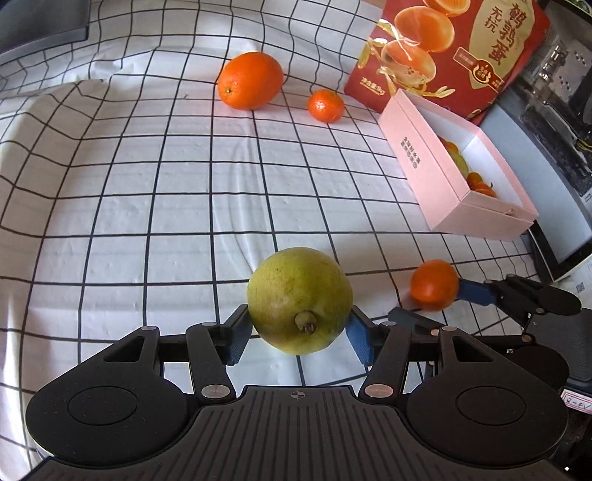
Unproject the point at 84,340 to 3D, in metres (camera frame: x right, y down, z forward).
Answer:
(-0.133, 0.060, 0.128)

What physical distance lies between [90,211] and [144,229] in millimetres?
55

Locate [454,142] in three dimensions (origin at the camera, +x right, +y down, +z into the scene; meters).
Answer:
(0.276, -0.180, 0.405)

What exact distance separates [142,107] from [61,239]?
0.183 m

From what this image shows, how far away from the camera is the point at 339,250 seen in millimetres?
224

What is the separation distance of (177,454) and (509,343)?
17.1 cm

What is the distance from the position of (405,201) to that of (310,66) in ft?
0.804

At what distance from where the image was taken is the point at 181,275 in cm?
17.4

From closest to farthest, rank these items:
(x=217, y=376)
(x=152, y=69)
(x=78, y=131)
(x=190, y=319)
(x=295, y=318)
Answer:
(x=217, y=376) < (x=295, y=318) < (x=190, y=319) < (x=78, y=131) < (x=152, y=69)

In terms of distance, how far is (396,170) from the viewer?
0.318 m

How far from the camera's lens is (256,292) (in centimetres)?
12.0

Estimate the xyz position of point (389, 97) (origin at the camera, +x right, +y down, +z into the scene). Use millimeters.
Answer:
(145, -230, 372)

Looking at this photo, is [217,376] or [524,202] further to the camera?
[524,202]

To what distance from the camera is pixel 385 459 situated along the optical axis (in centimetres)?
3.9

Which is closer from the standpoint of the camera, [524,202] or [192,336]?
[192,336]

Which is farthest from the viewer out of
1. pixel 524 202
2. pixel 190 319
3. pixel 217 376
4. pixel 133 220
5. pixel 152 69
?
pixel 524 202

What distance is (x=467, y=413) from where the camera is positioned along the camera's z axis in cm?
4.6

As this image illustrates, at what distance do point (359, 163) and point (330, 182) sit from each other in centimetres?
6.0

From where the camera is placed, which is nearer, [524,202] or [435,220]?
[435,220]

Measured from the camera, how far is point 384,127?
358mm

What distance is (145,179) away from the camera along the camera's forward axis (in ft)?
0.673

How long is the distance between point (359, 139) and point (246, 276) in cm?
24.0

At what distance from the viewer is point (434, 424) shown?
4.5cm
